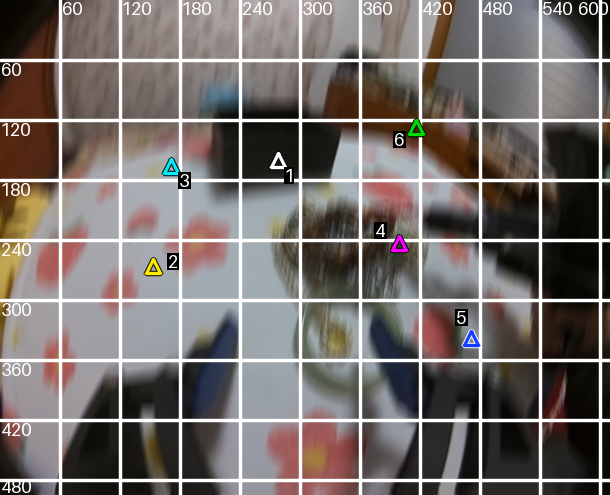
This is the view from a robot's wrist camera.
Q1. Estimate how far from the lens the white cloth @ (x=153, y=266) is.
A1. 15.1 cm

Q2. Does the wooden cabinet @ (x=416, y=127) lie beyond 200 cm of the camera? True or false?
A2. false

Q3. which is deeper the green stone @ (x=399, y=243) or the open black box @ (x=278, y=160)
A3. the open black box

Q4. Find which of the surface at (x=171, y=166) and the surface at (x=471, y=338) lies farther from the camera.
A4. the surface at (x=171, y=166)

